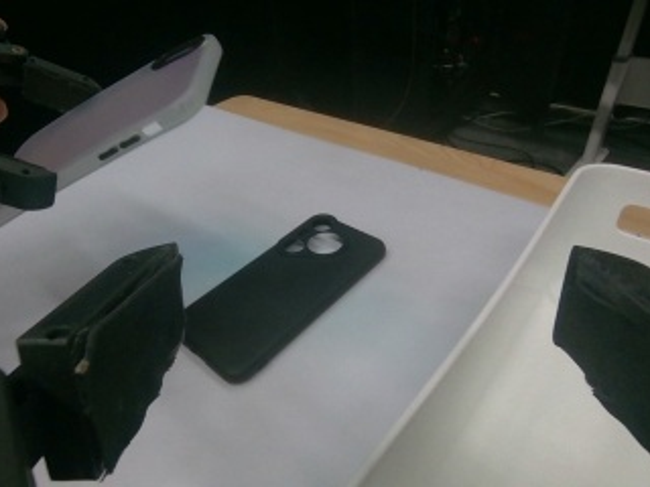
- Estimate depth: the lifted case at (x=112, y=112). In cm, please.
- Looks like 21.3 cm.
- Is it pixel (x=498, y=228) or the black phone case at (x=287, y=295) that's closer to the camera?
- The black phone case at (x=287, y=295) sits closer.
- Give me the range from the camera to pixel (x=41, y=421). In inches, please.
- Around 2.5 in.
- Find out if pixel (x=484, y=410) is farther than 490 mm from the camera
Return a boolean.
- false
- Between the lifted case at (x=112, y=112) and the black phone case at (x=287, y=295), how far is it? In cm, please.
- Best guess: 16.4 cm.
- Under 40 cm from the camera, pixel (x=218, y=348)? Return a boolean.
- true
